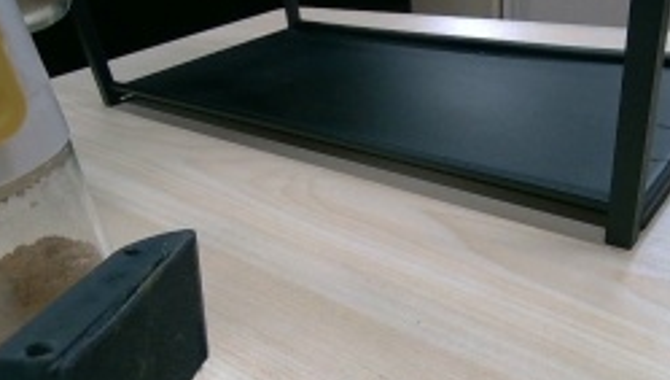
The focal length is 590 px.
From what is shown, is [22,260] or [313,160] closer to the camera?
[22,260]

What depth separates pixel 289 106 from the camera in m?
0.510

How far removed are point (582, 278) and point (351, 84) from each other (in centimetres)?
30.9

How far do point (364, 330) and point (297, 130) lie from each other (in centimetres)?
21.1

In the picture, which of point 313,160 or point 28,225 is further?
point 313,160

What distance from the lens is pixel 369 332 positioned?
264 mm

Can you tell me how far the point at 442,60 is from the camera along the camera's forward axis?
1.741 feet

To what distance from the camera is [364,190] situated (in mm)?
372

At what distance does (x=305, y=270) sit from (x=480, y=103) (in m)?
0.208

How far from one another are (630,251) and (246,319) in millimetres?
192

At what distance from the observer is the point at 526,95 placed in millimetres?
436

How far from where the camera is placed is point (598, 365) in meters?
0.221

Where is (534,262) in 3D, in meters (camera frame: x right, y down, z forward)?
(0.099, 0.036, 0.281)

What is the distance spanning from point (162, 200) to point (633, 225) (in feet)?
0.979

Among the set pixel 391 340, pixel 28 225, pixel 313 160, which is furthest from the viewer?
pixel 313 160

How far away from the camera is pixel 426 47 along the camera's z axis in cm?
57.4

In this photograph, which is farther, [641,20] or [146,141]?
[146,141]

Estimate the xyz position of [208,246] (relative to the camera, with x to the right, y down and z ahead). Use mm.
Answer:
(-74, 34, 355)

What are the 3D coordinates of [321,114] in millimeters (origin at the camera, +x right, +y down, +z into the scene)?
(-9, -61, 482)

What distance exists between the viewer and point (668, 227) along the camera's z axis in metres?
0.284

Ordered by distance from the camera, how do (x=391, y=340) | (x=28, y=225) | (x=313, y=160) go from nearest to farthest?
(x=28, y=225), (x=391, y=340), (x=313, y=160)

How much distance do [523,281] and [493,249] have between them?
1.14 inches

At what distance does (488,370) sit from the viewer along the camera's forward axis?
0.230 meters
